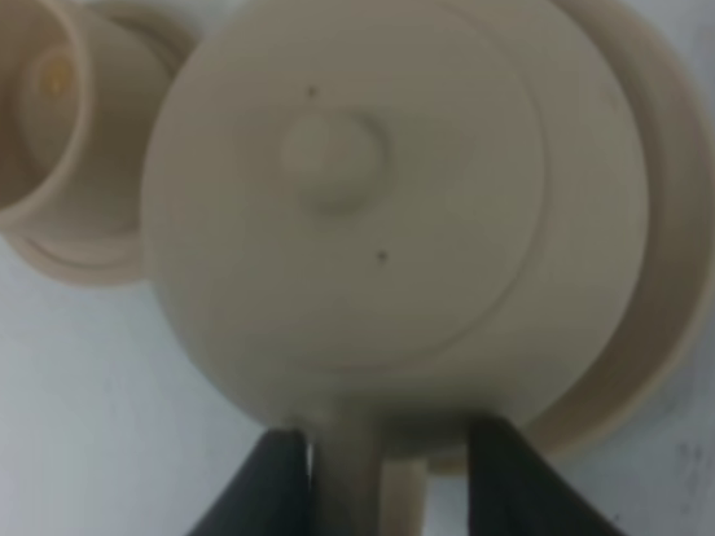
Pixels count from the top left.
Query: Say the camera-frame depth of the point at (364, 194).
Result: around 11.1 centimeters
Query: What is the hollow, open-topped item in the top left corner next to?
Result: It is next to the large round lid.
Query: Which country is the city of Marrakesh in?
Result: Marrakesh is in Morocco.
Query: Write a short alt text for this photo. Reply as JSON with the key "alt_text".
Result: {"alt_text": "Blurry close-up from above of beige dishware on a pale surface, with dark gripper fingers at the bottom edge"}
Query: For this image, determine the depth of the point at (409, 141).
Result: around 11.2 centimeters
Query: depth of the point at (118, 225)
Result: around 18.4 centimeters
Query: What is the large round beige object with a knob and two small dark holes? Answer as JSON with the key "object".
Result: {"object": "lid"}
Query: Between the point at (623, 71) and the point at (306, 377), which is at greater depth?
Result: the point at (623, 71)
